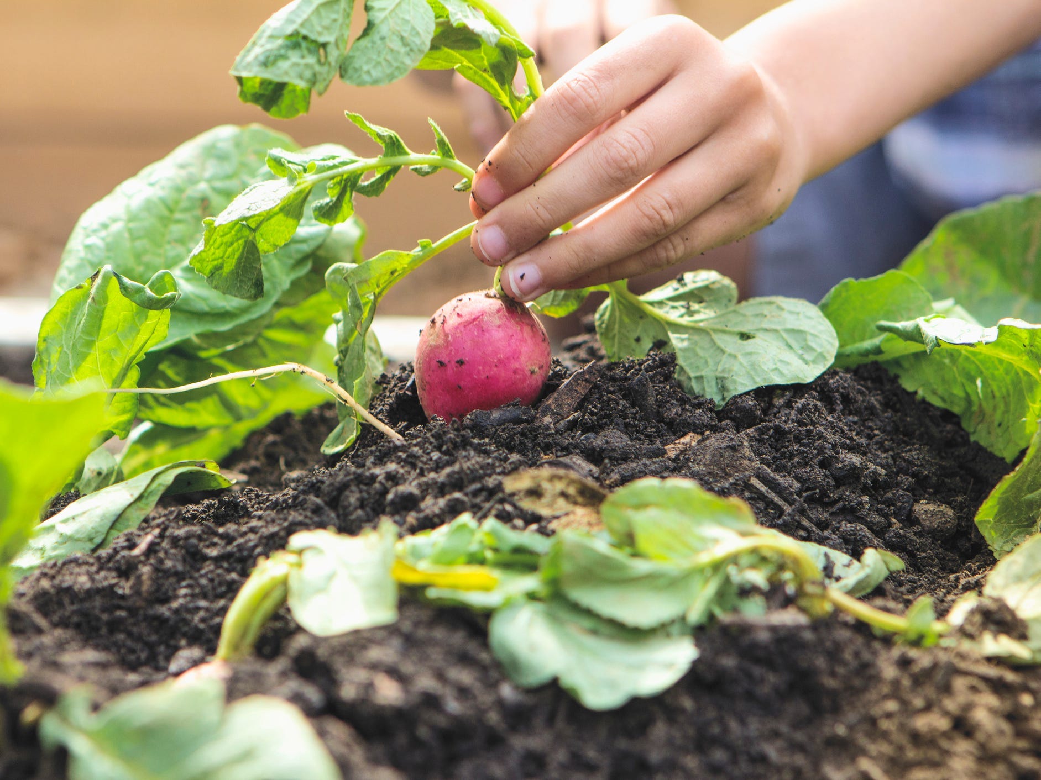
Input: I'd like the distance from the camera to the white thin root. No need to be exact.
Output: approx. 30 cm
Input: How far is the pink radish from where the picture was taken? No need to be exact.
Output: approx. 30 cm
Input: i need the depth for the radish plant at pixel 575,585
No need to be exact.
Output: approx. 22 cm
Input: Which has the larger depth value, the spot at pixel 1035,243 or the spot at pixel 271,636?
Output: the spot at pixel 1035,243
Input: Which is nearer to us in this shot, the spot at pixel 973,247 or the spot at pixel 722,474?
Output: the spot at pixel 722,474
